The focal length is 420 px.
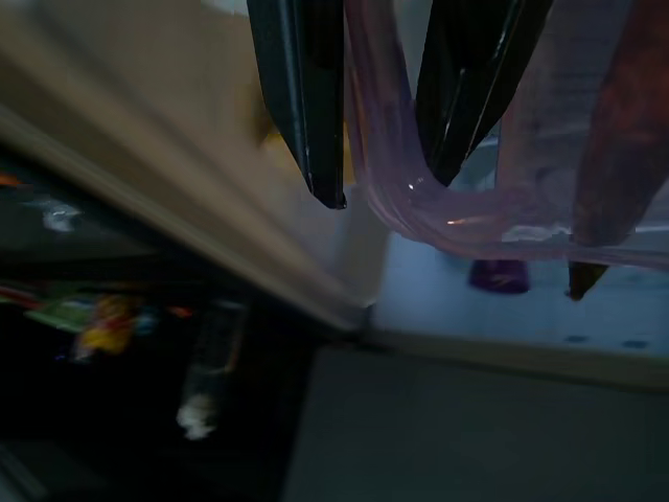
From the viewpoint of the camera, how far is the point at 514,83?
0.231ft

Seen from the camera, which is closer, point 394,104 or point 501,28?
point 501,28

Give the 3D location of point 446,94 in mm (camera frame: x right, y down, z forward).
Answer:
(21, -31, 74)

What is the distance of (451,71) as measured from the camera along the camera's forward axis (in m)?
0.070

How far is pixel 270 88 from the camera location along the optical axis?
0.072m

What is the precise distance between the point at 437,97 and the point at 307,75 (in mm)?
26

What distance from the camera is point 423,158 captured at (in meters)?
0.094

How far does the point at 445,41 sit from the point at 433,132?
19 mm

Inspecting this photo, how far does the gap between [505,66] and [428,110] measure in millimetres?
18

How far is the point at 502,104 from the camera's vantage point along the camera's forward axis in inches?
2.85

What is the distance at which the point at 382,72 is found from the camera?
0.085 metres

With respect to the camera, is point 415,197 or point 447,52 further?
point 415,197

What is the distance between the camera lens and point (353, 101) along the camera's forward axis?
91 mm

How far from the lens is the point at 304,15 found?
0.199 feet

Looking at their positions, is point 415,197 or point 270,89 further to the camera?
point 415,197

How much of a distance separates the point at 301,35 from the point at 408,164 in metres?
0.044

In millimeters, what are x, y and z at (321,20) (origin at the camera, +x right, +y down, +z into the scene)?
(-2, -37, 61)

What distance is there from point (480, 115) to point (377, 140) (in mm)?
26

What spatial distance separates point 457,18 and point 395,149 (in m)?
0.033

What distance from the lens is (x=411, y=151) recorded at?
0.095m

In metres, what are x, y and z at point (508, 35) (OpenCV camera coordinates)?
(0.028, -0.036, 0.063)
